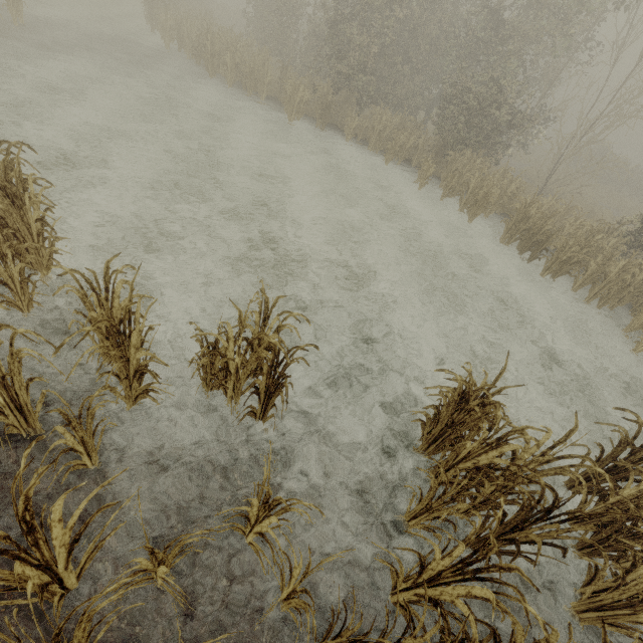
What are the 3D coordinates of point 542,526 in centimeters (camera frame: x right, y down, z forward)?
(217, 202, 316)

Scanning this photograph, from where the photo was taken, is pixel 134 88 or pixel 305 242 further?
pixel 134 88

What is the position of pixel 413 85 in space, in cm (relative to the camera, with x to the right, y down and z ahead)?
(533, -1367, 1866)

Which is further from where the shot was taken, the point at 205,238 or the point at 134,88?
the point at 134,88

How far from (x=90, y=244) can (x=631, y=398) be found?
12.1 meters

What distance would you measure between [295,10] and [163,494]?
89.9 feet

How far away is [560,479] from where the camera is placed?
527cm

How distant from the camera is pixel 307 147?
13.9m

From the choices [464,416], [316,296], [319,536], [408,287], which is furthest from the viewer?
[408,287]

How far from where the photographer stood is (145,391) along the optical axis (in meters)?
3.90

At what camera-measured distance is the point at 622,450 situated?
14.4 ft

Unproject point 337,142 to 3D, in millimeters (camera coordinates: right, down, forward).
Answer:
(758, -8733, 15656)

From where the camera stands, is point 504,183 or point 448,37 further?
point 448,37

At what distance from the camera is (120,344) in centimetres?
332

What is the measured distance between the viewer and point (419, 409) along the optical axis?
5457 millimetres

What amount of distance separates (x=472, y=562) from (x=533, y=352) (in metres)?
6.61

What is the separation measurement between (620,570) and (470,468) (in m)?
1.67

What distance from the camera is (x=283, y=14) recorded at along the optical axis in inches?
806

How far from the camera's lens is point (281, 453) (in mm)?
4223

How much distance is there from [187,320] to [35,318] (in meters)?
1.98

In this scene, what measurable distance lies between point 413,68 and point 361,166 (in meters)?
8.86

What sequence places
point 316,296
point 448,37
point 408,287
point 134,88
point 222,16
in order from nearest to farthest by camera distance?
point 316,296 < point 408,287 < point 134,88 < point 448,37 < point 222,16

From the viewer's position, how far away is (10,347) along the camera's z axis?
8.86 ft
